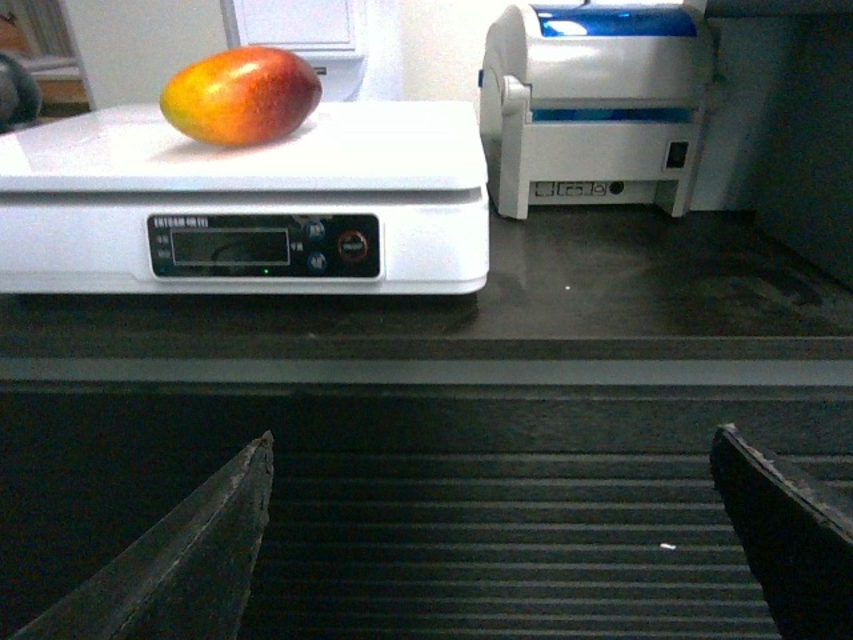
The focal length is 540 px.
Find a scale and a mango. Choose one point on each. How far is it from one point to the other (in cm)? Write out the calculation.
Scale: pixel (368, 200), depth: about 30.9 cm
Mango: pixel (244, 96), depth: about 32.6 cm
Gap in the image plane: about 10.3 cm
Depth gap = 32.6 - 30.9 = 1.7 cm
Straight-line distance = sqrt(gap in the image plane^2 + depth gap^2) = sqrt(10.3^2 + 1.7^2) = 10.4 cm
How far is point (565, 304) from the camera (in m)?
0.349
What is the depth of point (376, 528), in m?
0.389
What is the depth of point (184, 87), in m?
0.322
